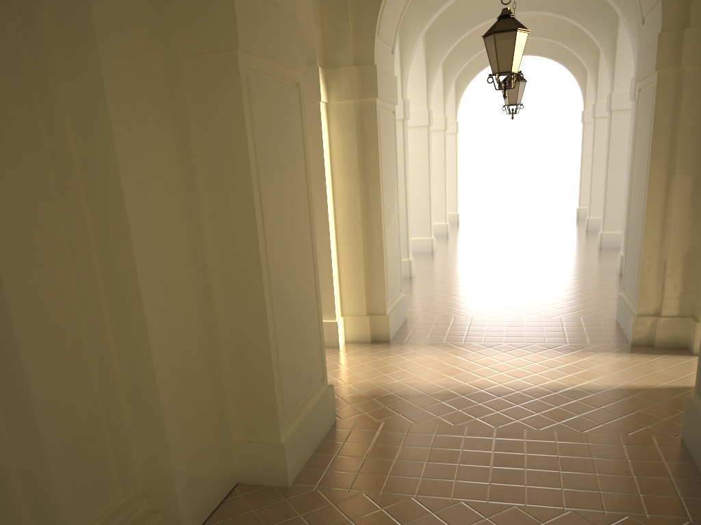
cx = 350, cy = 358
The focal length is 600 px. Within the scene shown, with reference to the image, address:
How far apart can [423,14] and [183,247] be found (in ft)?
35.0

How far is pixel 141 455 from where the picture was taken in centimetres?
450

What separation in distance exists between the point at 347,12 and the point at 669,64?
4175 mm

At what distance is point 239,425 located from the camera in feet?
17.7

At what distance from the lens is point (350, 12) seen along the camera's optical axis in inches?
321

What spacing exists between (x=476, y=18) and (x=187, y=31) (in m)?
13.9

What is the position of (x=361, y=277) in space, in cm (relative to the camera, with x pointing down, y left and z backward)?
(-125, -16, -923)

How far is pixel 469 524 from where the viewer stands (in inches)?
184

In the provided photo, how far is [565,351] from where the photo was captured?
8470 millimetres

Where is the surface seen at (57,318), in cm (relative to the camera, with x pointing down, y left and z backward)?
(-25, 185, -378)

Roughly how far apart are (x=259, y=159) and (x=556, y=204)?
28.5 m

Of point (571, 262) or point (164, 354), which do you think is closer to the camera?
point (164, 354)

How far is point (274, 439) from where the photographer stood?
533 cm

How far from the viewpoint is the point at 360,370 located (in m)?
8.26

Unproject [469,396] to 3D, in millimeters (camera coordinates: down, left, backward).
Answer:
(462, -1421, -7130)

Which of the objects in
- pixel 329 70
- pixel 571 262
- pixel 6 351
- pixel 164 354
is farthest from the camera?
pixel 571 262

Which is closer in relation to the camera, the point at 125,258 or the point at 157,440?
the point at 125,258

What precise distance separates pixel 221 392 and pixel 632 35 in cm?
1150

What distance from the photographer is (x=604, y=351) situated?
8360 millimetres

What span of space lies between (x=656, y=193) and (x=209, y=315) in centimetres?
625

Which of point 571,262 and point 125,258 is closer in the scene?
point 125,258

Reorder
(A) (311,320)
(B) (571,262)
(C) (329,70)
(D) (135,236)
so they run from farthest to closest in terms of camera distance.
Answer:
(B) (571,262), (C) (329,70), (A) (311,320), (D) (135,236)

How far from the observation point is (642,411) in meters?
6.44
